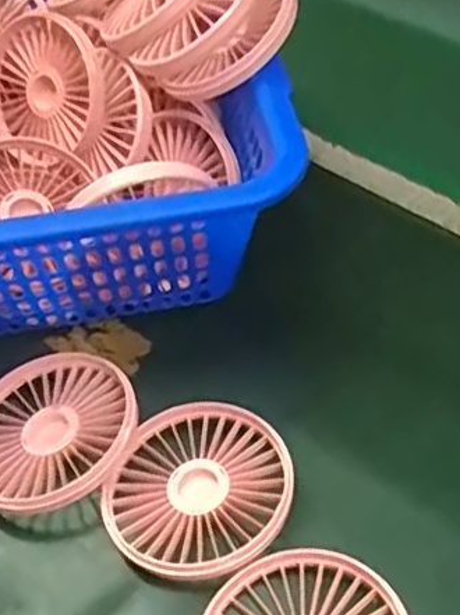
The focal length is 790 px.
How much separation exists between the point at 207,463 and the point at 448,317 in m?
0.164

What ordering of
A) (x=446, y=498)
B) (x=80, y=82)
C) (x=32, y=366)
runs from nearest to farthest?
(x=446, y=498) → (x=32, y=366) → (x=80, y=82)

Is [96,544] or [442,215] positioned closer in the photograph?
[96,544]

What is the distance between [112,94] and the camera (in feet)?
1.531

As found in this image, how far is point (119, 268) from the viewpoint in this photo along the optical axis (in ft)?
1.335

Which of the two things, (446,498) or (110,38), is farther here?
(110,38)

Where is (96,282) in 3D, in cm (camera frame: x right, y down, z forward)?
(-6.9, -1.3, 41.6)

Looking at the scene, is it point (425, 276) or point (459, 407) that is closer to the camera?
point (459, 407)

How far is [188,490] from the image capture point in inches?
14.83

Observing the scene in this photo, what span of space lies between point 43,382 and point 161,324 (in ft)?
0.242

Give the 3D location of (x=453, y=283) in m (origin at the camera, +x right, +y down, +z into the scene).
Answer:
(0.131, -0.014, 0.455)

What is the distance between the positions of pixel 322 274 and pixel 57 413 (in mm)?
169

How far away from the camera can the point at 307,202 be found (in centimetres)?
48.4

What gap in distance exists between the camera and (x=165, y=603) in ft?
1.160

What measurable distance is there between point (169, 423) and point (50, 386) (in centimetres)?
7.1

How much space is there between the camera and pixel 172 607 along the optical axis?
352 mm

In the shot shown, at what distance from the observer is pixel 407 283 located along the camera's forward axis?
0.458 metres

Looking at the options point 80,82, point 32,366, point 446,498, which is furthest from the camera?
point 80,82

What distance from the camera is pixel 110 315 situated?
0.454 m

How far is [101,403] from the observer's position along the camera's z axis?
40.4cm

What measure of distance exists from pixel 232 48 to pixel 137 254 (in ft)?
0.429

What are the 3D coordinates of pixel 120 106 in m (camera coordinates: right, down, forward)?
(-0.064, -0.118, 0.468)

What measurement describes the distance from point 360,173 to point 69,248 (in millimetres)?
240
